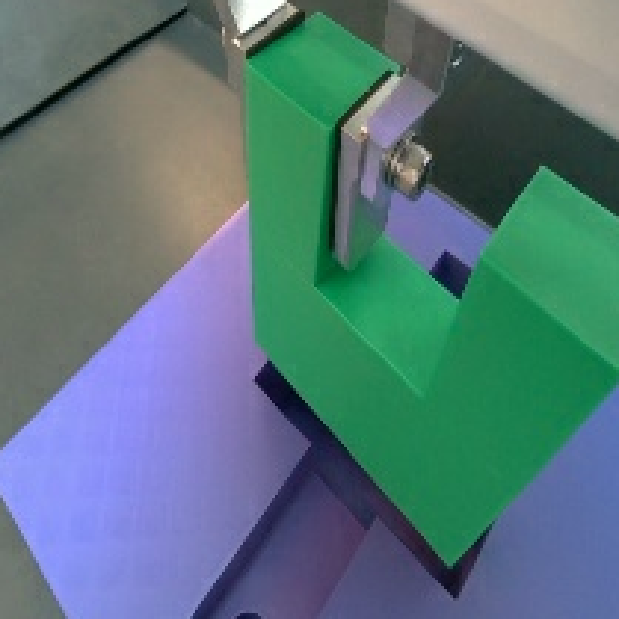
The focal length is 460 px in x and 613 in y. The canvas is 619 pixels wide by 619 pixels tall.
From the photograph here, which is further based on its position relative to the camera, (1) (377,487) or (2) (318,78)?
(1) (377,487)

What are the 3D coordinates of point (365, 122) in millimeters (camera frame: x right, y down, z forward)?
(14, -34, 112)

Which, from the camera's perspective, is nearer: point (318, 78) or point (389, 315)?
point (318, 78)

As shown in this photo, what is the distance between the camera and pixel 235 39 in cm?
12.4

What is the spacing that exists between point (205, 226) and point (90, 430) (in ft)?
0.501

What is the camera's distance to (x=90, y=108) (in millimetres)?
380

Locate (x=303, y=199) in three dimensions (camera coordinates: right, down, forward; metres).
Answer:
(-0.002, -0.023, 0.131)

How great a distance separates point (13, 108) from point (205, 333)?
0.907ft

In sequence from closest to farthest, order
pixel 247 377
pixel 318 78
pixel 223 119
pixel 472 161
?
pixel 318 78
pixel 247 377
pixel 472 161
pixel 223 119

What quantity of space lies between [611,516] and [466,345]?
0.121 m

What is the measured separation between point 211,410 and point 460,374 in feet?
0.386

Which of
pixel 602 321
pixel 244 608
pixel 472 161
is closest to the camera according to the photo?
pixel 602 321

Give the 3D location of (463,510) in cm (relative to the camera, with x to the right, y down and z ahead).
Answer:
(4.7, 4.7, 14.6)

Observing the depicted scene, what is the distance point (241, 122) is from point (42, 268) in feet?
0.562

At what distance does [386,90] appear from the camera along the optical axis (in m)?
0.118

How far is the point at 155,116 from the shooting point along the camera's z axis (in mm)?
375

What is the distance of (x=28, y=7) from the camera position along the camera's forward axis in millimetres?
370

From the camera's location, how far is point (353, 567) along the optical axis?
176 mm

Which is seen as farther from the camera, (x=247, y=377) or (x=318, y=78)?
(x=247, y=377)

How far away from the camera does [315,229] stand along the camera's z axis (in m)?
0.133

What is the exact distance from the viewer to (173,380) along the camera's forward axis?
8.20 inches

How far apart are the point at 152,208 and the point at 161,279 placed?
2.05 inches

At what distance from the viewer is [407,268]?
0.515 ft
